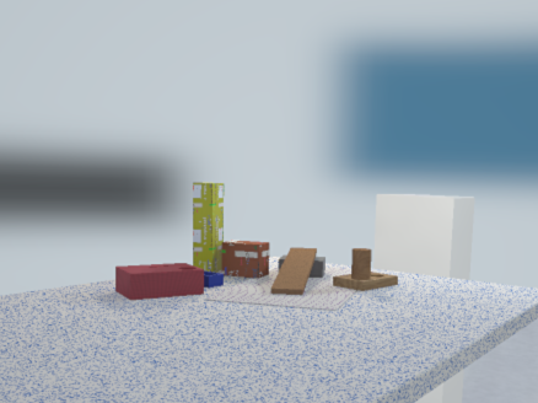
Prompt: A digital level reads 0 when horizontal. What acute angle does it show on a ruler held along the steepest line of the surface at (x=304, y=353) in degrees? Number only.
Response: 0

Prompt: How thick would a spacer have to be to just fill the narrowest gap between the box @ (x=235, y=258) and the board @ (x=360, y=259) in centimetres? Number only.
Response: 14.8

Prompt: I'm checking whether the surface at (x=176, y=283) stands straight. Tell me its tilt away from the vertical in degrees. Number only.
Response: 0

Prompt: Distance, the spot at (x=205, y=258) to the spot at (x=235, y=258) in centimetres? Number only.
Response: 5.6

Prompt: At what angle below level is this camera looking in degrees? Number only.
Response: 2

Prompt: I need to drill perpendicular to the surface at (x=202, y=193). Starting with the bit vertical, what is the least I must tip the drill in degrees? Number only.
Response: 90

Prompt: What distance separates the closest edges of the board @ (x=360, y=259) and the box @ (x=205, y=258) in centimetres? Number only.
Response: 22.9

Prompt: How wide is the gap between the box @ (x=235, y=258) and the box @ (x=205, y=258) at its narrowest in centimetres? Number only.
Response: 0.8

